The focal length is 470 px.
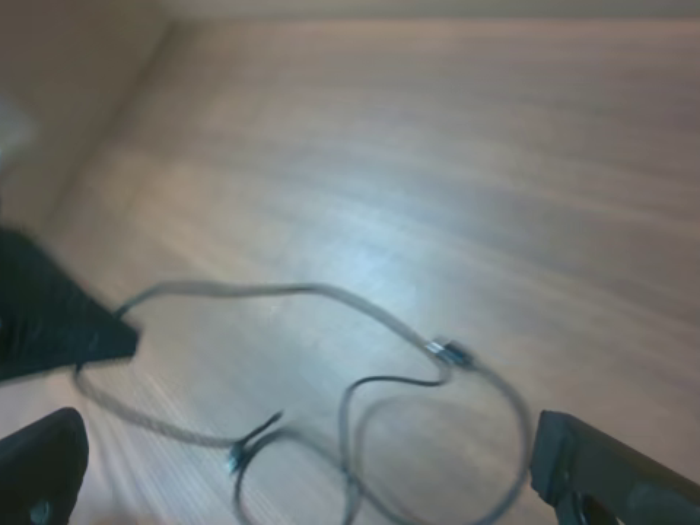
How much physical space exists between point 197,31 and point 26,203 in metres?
0.47

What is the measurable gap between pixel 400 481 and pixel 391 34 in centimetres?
49.1

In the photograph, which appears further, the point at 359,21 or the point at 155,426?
the point at 359,21

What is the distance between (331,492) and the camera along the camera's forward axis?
38.4 cm

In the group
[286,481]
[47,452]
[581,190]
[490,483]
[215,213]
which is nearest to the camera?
[47,452]

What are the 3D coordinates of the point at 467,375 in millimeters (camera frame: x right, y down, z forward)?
(89, 86, 368)

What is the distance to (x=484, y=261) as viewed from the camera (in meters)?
0.40

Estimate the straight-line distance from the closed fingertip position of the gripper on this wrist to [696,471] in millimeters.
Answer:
290

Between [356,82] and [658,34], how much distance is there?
29.9 centimetres

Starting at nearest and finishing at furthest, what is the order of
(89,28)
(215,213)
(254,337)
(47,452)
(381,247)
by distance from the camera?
(47,452), (381,247), (254,337), (215,213), (89,28)

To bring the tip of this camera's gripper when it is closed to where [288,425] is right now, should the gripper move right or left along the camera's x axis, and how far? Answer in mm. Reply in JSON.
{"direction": "left", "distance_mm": 50}

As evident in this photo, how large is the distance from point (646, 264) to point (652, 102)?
13.6 cm

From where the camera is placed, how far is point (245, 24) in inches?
30.66

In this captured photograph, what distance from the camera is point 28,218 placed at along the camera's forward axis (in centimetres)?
87.5

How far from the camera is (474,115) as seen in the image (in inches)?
18.18

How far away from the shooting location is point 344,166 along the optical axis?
52.3cm

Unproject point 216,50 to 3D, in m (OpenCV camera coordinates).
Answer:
(-0.229, -0.365, 0.794)

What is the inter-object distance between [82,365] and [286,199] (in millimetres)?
357

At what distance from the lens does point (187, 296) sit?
573 mm

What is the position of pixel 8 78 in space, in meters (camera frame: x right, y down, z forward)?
(-0.603, -0.326, 0.786)

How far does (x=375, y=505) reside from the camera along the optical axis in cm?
36.3

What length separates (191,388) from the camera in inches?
19.99

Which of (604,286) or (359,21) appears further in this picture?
(359,21)

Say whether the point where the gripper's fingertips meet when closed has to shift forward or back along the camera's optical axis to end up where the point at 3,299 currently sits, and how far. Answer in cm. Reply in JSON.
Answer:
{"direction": "forward", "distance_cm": 11.1}

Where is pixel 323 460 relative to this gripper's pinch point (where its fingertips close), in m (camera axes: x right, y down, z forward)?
(-0.016, 0.132, 0.304)

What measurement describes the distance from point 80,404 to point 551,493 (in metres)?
0.66

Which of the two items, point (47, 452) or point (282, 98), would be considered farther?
point (282, 98)
